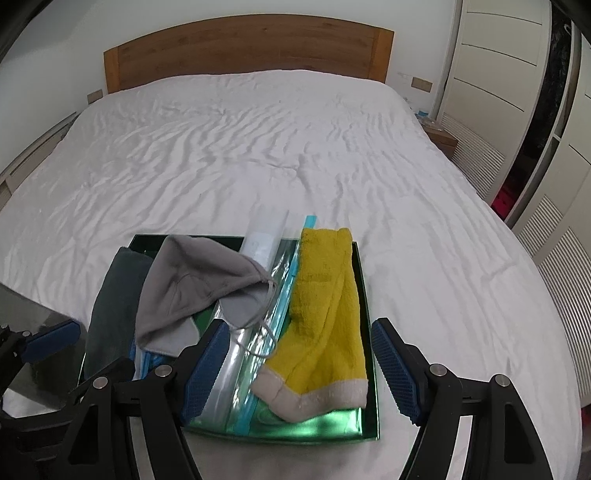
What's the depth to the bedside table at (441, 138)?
113.5cm.
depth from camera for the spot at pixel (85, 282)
21.0cm.
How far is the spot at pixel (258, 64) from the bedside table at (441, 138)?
110.4cm.
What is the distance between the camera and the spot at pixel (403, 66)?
114.0cm.
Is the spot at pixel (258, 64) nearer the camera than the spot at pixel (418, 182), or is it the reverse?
The spot at pixel (418, 182).
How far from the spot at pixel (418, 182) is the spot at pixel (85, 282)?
53.1cm.
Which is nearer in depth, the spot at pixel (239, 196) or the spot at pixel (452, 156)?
The spot at pixel (239, 196).
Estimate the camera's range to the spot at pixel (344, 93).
74.0cm.
